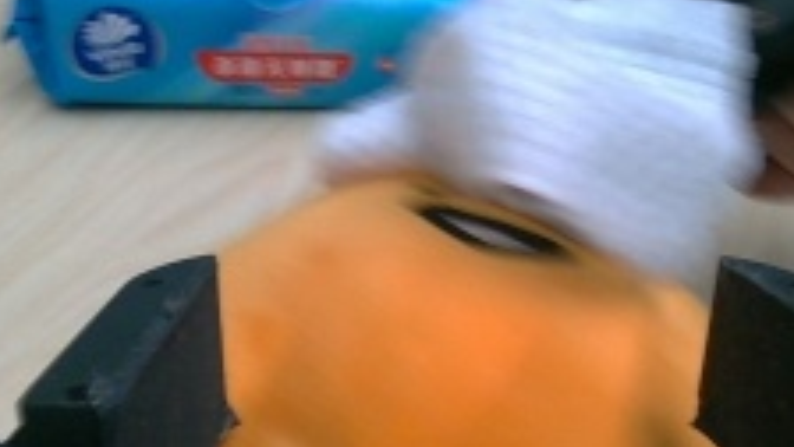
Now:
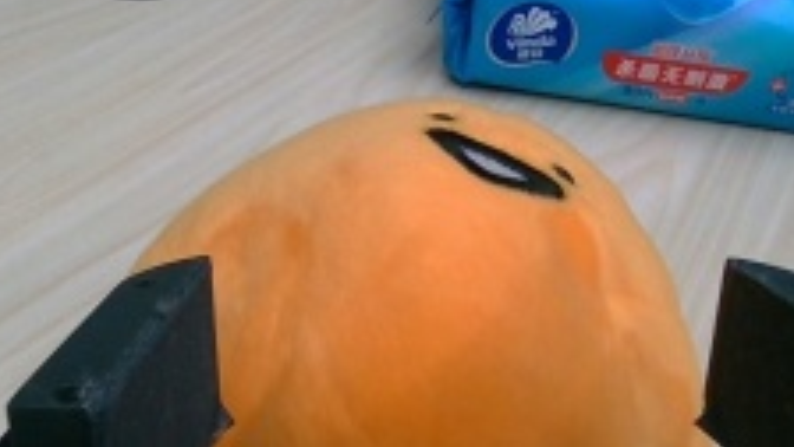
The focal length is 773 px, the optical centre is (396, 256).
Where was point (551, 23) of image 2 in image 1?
[133, 28]
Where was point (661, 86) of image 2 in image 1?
[269, 81]
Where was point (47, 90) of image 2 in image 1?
out of view
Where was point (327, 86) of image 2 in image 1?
out of view
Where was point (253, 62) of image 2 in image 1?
out of view
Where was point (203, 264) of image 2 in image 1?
on the gripper
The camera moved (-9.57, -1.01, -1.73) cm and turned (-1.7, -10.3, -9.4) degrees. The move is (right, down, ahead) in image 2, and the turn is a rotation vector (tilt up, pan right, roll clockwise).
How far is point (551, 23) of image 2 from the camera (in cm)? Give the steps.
Same point in image 1: (133, 28)
Lens distortion: small
Without the rotation = (133, 28) rotated by (1.7, 10.3, 9.4) degrees = (319, -15)
Parallax in x = 319 - 551 = -232 px
Pixels from centre = 319 - 396 = -77 px
Depth = (focal length · move right - pixels from centre · move ahead) / parallax = (773 · (-9.57) - (-77) · (-1.73)) / (-232) = (-7397.61 - 133.21) / (-232) = -7530.82 / (-232) = 32.5 cm
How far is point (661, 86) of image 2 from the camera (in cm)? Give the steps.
Same point in image 1: (269, 81)
Lens distortion: small
Without the rotation = (269, 81) rotated by (1.7, 10.3, 9.4) degrees = (440, 52)
Parallax in x = 440 - 661 = -221 px
Pixels from centre = 440 - 396 = 44 px
Depth = (focal length · move right - pixels from centre · move ahead) / parallax = (773 · (-9.57) - 44 · (-1.73)) / (-221) = (-7397.61 - (-76.12)) / (-221) = -7321.49 / (-221) = 33.1 cm
